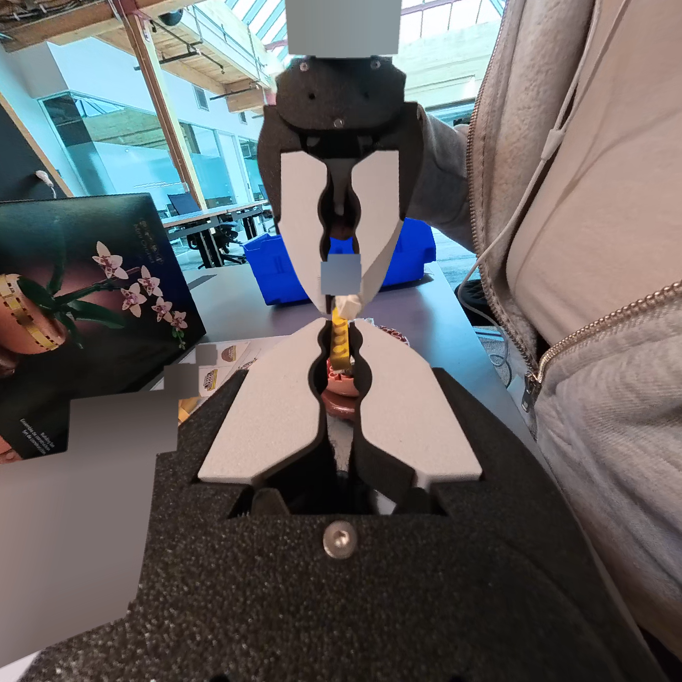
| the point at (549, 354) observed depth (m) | 0.16 |
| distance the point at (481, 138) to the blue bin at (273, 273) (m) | 0.33 |
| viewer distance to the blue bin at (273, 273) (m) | 0.45 |
